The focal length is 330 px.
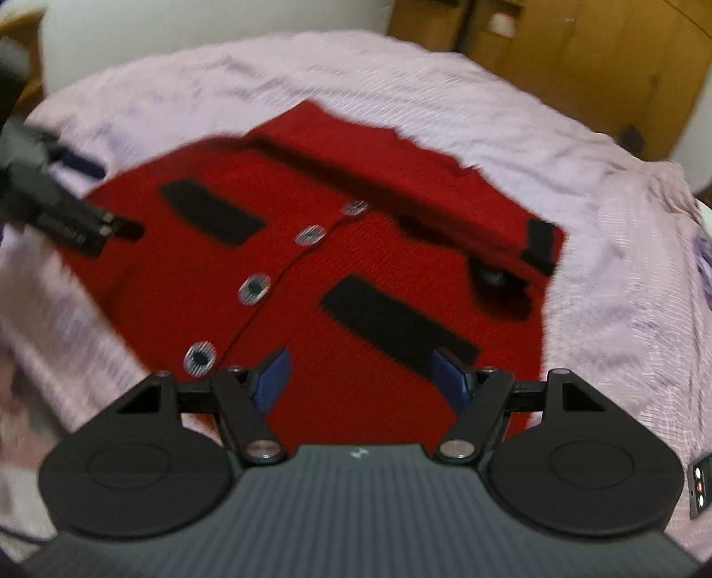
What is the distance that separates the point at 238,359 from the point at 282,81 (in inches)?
22.03

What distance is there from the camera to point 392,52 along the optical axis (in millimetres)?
1048

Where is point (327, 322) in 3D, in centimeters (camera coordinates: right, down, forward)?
(-2.2, 3.1, 22.6)

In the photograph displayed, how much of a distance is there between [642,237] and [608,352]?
0.410 meters

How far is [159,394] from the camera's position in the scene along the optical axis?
0.073 meters

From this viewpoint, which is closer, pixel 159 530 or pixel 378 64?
pixel 159 530

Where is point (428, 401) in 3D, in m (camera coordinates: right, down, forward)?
(0.044, 0.080, 0.201)

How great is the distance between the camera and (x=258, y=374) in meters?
0.100

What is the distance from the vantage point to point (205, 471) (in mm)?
47

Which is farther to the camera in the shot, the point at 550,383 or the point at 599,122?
the point at 599,122

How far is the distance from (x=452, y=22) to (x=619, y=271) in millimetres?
3114

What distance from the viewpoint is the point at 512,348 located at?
241 millimetres

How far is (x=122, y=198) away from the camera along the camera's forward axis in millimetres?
255

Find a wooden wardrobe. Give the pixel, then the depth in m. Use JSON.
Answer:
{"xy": [578, 58], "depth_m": 1.717}

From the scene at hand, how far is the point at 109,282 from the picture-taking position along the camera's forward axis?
0.682ft

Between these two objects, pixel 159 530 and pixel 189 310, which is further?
pixel 189 310

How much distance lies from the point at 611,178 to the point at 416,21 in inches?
119.20

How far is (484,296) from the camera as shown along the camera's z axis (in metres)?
0.282

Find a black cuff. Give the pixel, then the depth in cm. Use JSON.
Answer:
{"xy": [540, 245], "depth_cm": 32.6}
